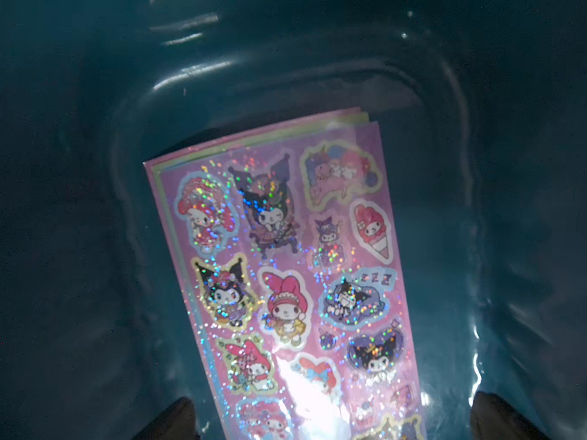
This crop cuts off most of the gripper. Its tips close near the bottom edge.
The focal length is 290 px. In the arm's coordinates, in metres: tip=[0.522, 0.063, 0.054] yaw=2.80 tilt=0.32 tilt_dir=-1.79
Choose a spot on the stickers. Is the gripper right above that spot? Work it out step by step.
Stickers: pixel (291, 289)
Spot straight below the gripper: (341, 359)
Error right in the image ≈ -0.021 m
Error up in the image ≈ 0.030 m
Image right, in the arm's axes = (cos(yaw), sin(yaw)) = (cos(2.80), sin(2.80)) = (-0.942, 0.335)
Image up, in the arm's axes = (-sin(yaw), cos(yaw)) = (-0.335, -0.942)
Move = error right × image right + error up × image up = -0.021 × (-0.942, 0.335) + 0.030 × (-0.335, -0.942) = (0.010, -0.035) m
New position = tip + move = (0.522, 0.063) + (0.010, -0.035) = (0.532, 0.028) m
Length of the move = √(0.010² + (-0.035)²) = 0.036 m
Lined up (within 0.02 m)? 0.036 ≥ 0.02, so no
